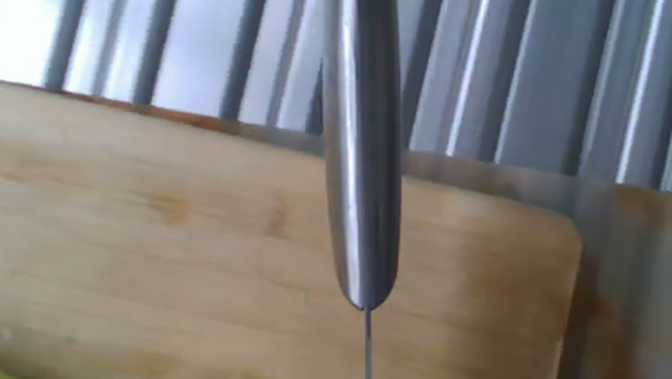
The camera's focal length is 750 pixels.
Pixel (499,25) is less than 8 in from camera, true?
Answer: No.
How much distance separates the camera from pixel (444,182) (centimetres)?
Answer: 34.9 cm.
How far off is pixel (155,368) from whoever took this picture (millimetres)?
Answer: 329 mm.
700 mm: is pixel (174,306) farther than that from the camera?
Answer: No.
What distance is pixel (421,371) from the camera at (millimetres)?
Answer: 327 mm.
